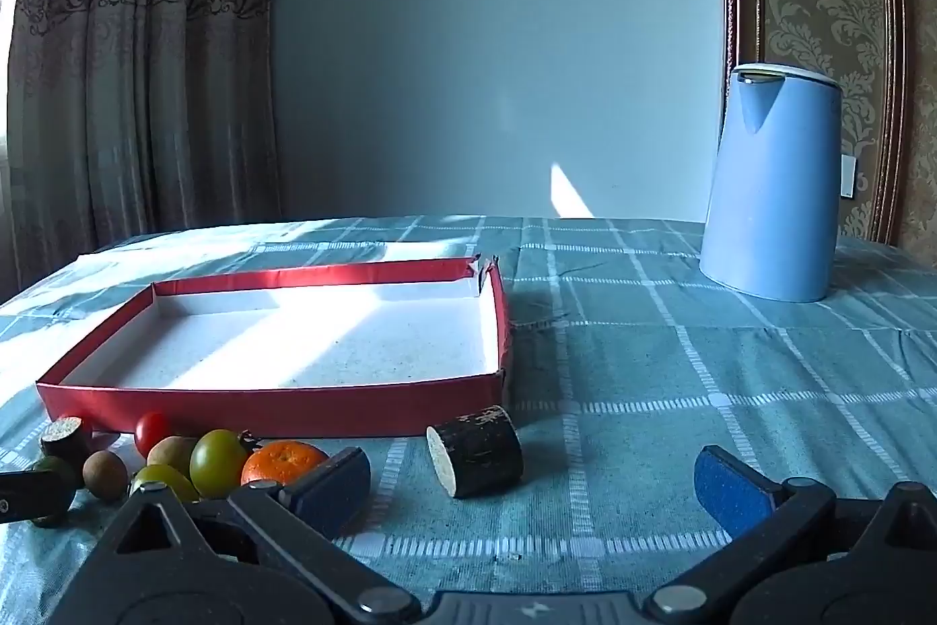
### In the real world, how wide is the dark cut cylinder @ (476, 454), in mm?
39 mm.

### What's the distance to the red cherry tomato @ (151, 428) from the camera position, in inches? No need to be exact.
8 in.

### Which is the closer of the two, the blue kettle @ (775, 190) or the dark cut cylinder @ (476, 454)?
The dark cut cylinder.

